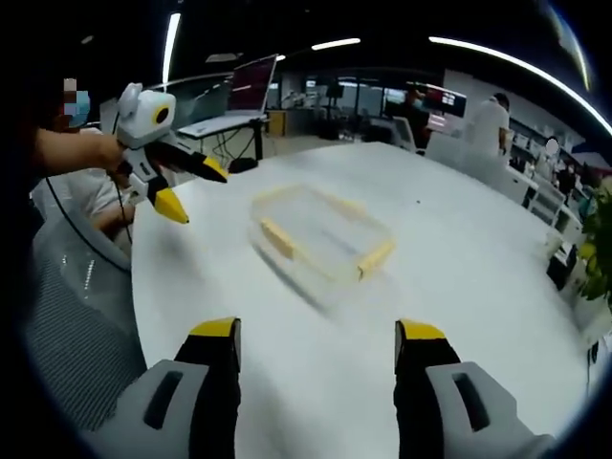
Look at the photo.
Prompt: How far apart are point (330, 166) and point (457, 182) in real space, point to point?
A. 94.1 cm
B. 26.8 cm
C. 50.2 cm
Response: C

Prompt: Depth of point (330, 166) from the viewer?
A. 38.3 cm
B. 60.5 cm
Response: B

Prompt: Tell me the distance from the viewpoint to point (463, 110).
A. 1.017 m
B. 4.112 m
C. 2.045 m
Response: C

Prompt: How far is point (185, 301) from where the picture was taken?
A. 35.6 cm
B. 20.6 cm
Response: B

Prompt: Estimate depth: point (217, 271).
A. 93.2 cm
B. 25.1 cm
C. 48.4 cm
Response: B

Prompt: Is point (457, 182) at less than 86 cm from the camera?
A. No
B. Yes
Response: B

